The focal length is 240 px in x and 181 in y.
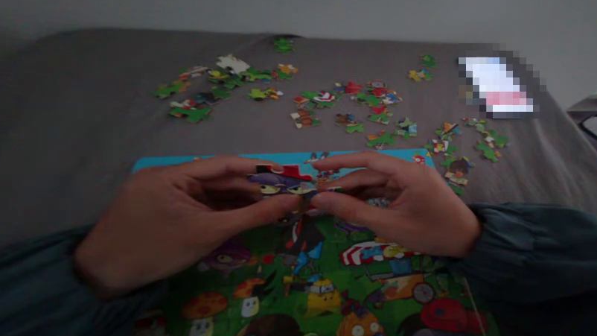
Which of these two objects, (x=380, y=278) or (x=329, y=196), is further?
(x=380, y=278)

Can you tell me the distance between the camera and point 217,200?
20.8 centimetres

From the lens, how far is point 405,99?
0.295m

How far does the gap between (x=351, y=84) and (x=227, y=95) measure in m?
0.156

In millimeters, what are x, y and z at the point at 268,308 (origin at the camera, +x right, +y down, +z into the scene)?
(-18, 139, 199)

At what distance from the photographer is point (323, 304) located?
195mm

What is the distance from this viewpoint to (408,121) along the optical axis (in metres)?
0.278

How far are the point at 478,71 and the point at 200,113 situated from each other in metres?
0.407

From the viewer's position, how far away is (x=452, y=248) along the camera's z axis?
0.454ft

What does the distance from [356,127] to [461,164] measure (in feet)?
0.460

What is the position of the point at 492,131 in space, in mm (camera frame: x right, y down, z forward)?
(259, -65, 263)

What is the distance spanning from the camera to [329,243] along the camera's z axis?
21.8cm

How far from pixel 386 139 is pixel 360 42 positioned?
0.233 metres

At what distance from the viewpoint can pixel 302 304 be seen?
197mm

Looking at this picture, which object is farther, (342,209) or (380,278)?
(380,278)

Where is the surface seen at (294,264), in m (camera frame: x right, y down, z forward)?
(0.000, 0.107, 0.212)

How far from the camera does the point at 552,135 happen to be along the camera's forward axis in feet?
0.826

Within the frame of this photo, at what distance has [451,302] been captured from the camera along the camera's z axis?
182 millimetres

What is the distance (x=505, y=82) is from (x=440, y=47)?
13.4 centimetres

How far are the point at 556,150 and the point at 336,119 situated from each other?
30.5cm
